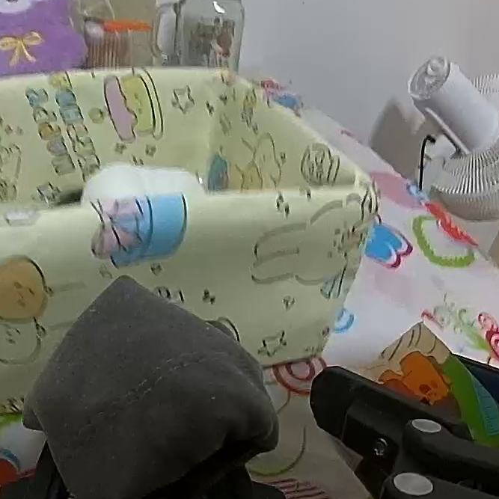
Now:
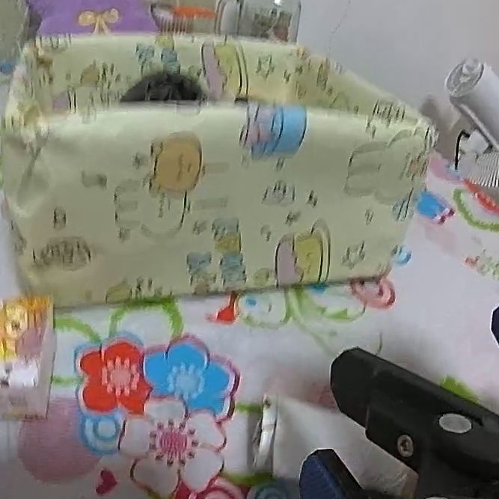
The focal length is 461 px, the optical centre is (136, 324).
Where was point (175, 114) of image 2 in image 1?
[3, 234]
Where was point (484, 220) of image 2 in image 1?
[447, 254]
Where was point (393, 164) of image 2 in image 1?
[317, 244]
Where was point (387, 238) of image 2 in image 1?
[315, 320]
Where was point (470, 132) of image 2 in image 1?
[436, 137]
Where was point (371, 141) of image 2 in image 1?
[284, 221]
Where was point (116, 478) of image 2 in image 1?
out of view
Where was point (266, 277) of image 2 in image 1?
hidden
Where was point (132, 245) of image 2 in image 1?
out of view
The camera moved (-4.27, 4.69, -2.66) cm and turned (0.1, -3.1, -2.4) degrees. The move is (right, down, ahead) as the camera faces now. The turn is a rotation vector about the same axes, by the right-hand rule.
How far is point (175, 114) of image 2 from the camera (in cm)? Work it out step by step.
Match in image 1: (3, 234)
Lens distortion: too large to triangulate
Depth ≈ 15.0 cm
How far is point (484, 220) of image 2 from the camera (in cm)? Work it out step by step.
Match in image 1: (447, 254)
Lens distortion: too large to triangulate
Depth ≈ 30.5 cm
